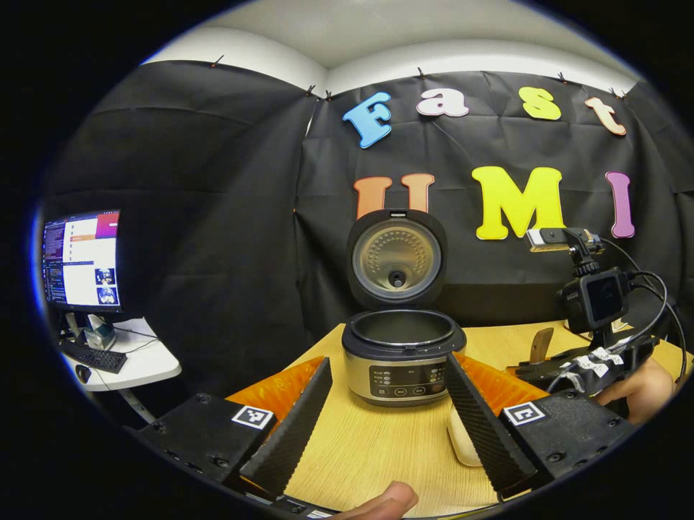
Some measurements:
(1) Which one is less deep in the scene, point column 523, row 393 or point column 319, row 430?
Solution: point column 523, row 393
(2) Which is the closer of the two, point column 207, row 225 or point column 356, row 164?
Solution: point column 207, row 225
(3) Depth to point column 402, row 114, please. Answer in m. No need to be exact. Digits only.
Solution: 0.81
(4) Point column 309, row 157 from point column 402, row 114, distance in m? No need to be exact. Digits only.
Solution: 0.49
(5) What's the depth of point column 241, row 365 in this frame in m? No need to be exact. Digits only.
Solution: 0.79
